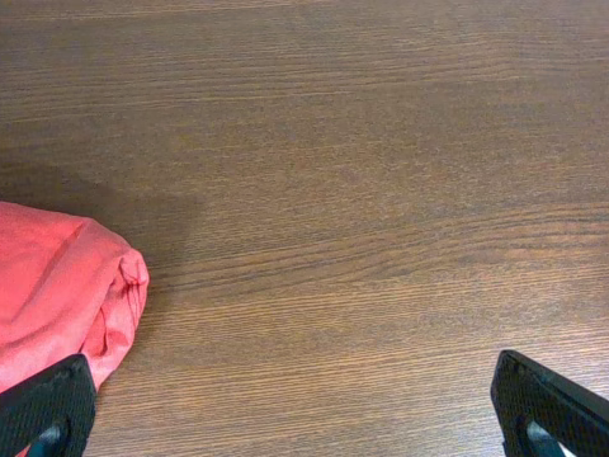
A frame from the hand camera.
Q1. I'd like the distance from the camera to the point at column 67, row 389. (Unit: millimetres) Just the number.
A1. 83

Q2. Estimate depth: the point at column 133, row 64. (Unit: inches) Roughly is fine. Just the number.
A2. 15

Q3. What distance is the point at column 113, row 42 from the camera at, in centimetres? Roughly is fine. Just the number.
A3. 37

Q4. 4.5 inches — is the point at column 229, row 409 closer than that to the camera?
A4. No

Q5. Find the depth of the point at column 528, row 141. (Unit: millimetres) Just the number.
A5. 365

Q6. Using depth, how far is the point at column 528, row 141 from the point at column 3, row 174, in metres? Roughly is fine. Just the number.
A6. 0.45

